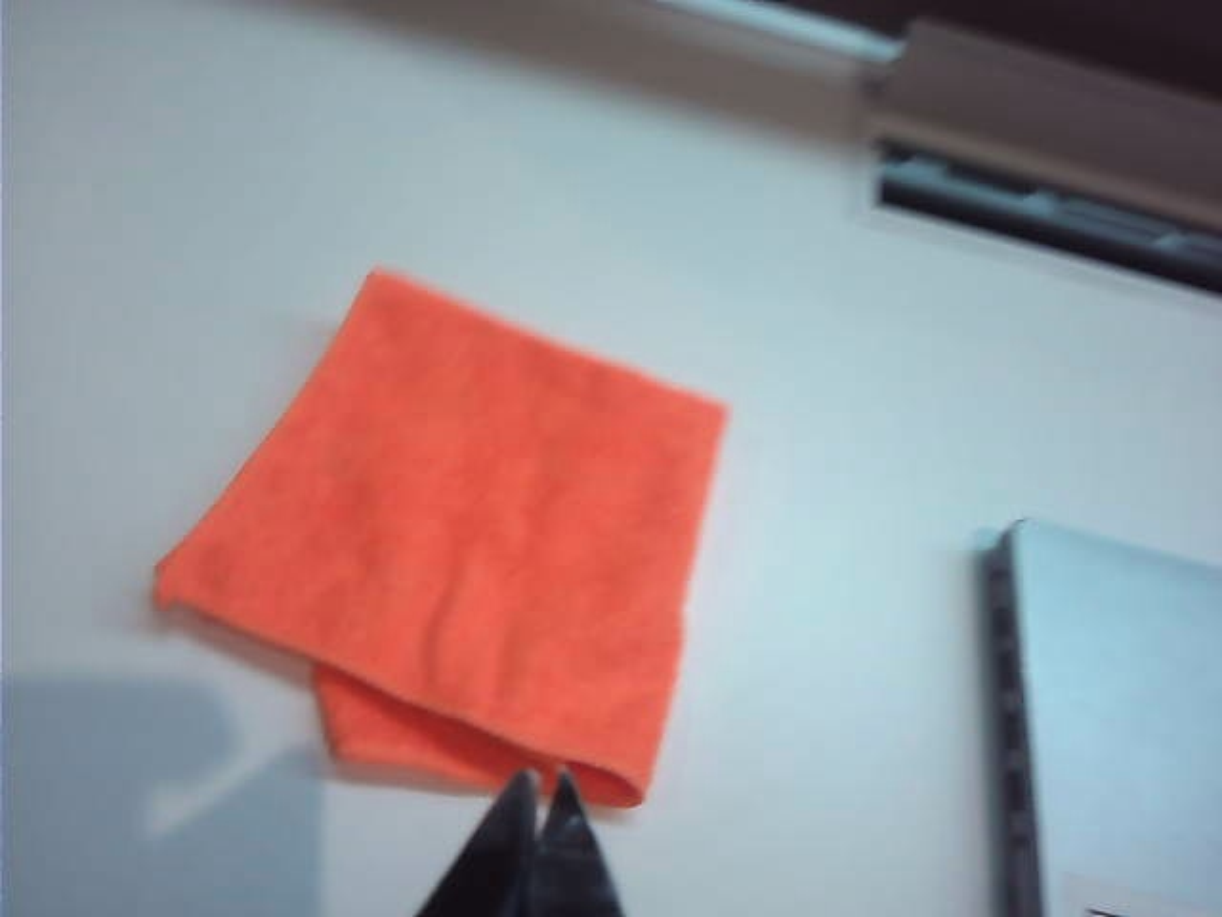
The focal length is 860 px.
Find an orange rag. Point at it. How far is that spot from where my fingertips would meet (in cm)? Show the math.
Where the fingertips would meet: pixel (542, 808), depth ≈ 9.5 cm
Orange rag: pixel (461, 583), depth ≈ 29.5 cm
Forward = object depth - fingertip depth = 29.5 - 9.5 = 20.0 cm
Right of the fingertips ≈ -4.7 cm
Down from the fingertips ≈ 0.4 cm
Distance = √(forward² + right² + down²) = √(20.0² + (-4.7)² + 0.4²) = 20.5 cm
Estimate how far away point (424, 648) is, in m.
0.280
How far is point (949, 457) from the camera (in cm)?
38.6
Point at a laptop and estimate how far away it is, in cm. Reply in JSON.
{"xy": [1108, 717], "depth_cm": 30.5}
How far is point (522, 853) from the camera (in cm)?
8.5
